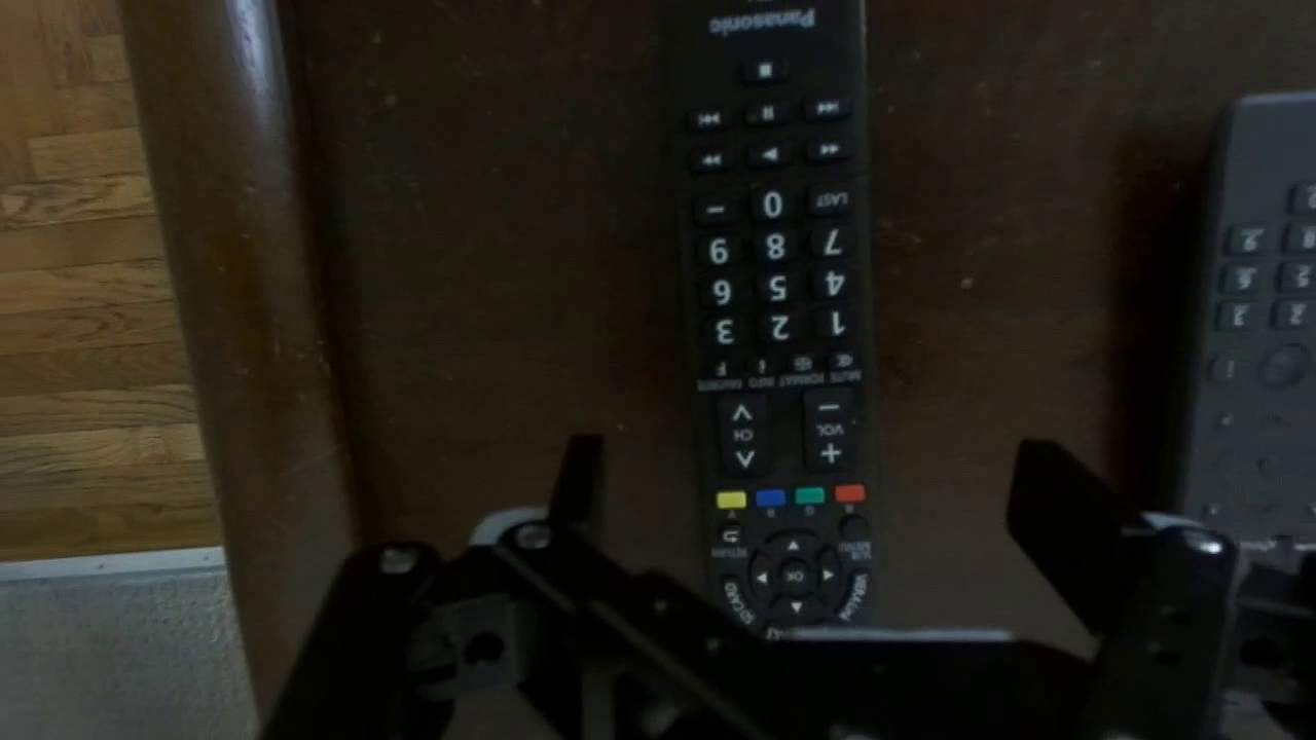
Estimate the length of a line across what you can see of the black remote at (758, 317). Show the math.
Actual size ≈ 4.8 cm
Opposite edges: (689, 320), (871, 314)
Size in the image = sqrt((871 - 689)^2 + (320 - 314)^2) = 182 px
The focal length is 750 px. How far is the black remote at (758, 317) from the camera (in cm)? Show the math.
Distance from the camera = focal length * actual size / size in the image = 750 * 4.8 / 182 = 19.8 cm
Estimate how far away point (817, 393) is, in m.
0.200
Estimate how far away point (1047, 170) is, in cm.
20.9
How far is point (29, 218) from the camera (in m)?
0.948
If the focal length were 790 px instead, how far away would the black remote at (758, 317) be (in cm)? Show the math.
Distance from the camera = focal length * actual size / size in the image = 790 * 4.8 / 182 = 20.8 cm
